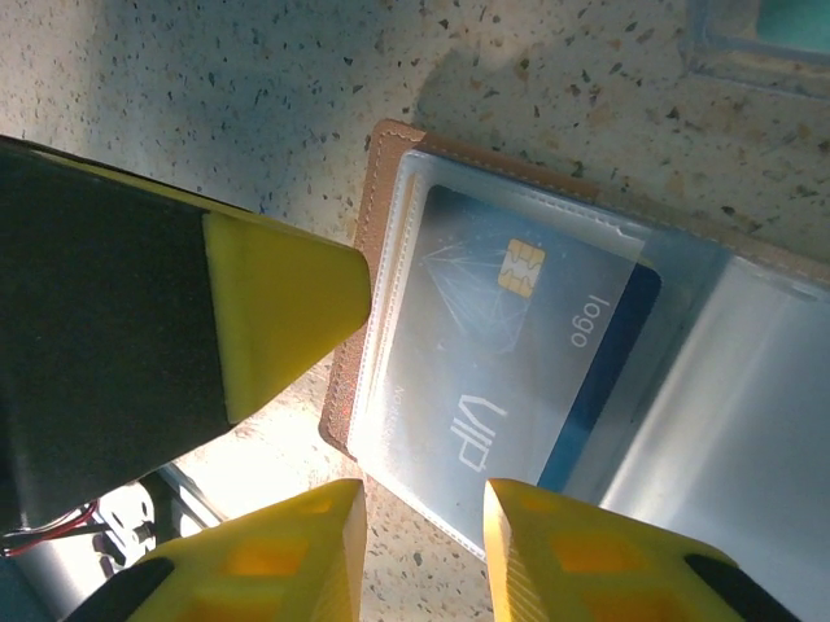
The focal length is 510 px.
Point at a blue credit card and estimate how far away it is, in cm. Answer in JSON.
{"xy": [523, 318], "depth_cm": 11.0}
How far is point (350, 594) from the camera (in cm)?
7.7
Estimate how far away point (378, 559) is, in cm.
18.1
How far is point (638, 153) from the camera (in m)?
0.099
